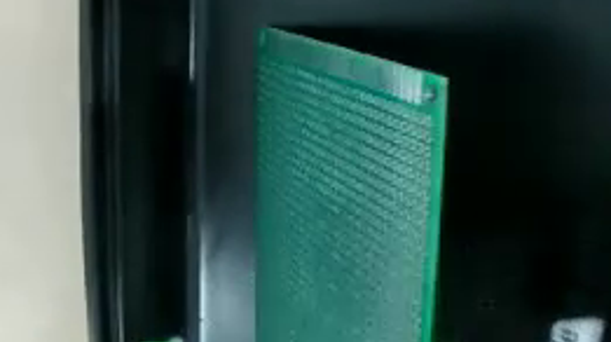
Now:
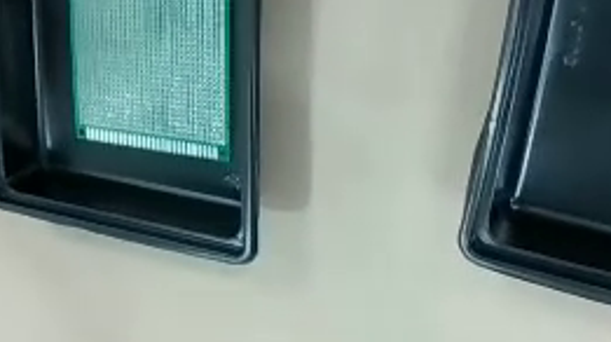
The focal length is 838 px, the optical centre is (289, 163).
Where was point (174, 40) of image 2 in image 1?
hidden
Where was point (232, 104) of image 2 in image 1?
out of view
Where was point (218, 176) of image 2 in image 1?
out of view
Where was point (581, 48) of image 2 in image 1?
out of view
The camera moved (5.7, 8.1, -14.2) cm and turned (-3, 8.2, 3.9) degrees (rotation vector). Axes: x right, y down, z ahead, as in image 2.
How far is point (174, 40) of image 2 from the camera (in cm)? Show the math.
Match in image 1: hidden, so can't triangulate
Depth ~ 34.2 cm
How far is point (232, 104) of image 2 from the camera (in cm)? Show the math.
Match in image 1: out of view, so can't triangulate
Depth ~ 33.8 cm
